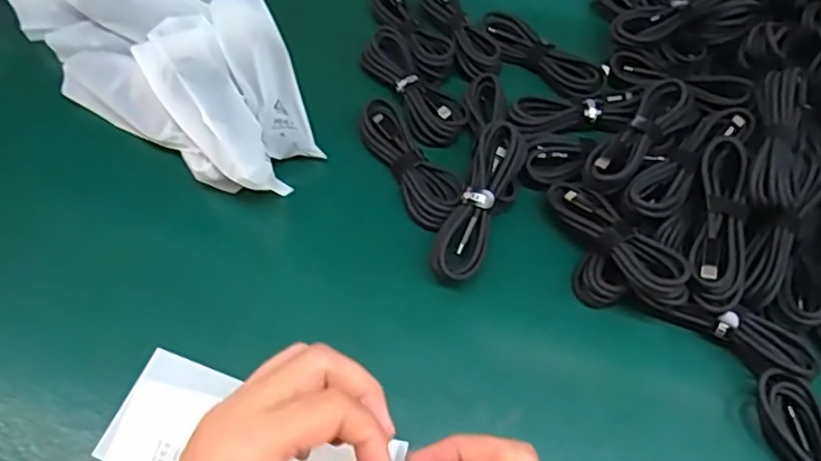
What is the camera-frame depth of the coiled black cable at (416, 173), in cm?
45.3
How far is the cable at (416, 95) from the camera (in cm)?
48.7
